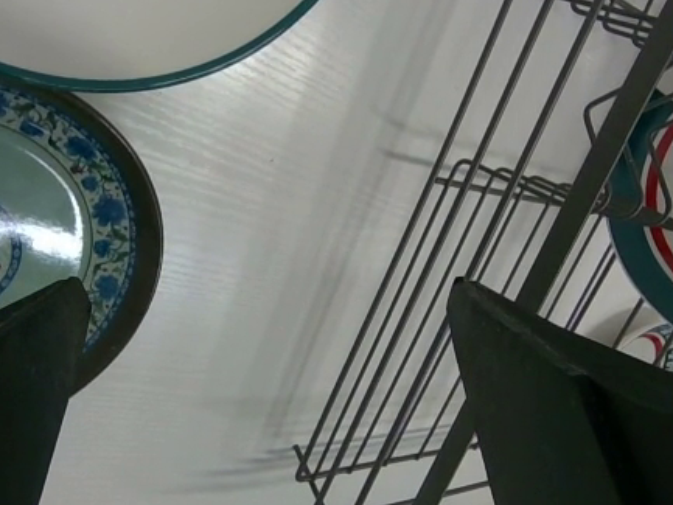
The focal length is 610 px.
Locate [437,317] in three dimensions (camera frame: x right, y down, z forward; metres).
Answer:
(0.062, 0.040, 0.387)

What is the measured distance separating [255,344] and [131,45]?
16.8cm

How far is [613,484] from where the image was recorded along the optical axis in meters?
0.078

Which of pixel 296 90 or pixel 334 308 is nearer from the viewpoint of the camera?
pixel 296 90

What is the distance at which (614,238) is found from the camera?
38.1 cm

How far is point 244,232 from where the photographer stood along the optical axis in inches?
10.85

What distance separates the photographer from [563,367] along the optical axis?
91 mm

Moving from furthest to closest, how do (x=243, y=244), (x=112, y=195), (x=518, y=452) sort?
(x=243, y=244) → (x=112, y=195) → (x=518, y=452)

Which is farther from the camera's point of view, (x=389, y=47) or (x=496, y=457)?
(x=389, y=47)

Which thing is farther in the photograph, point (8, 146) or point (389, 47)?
point (389, 47)

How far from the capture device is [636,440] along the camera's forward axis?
7.3 cm

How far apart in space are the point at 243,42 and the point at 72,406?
17.8 centimetres

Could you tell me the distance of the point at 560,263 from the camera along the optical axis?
0.705 feet

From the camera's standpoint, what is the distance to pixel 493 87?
31.6 cm

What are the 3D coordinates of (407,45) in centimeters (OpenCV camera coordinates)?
(3.2, -9.4, 27.4)

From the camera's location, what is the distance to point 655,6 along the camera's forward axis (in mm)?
355

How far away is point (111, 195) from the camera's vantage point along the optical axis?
0.738 ft

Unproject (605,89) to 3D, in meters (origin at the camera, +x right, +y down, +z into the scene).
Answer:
(0.160, -0.097, 0.367)

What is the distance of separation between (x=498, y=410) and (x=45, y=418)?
8.9cm

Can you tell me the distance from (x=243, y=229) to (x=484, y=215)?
156 mm

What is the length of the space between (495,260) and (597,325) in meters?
0.175

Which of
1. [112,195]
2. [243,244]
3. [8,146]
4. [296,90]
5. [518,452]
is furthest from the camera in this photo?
[243,244]

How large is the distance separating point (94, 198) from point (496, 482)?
17.3 cm
